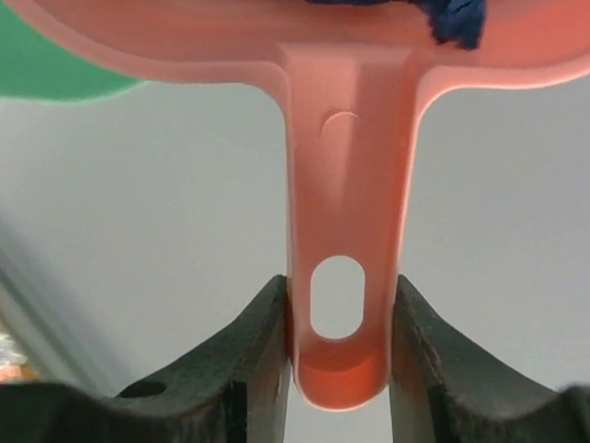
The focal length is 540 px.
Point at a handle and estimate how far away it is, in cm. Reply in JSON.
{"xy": [349, 101], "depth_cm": 10.2}
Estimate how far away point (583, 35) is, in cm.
9.8
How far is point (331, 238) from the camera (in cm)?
11.4
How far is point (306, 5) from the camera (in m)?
0.107
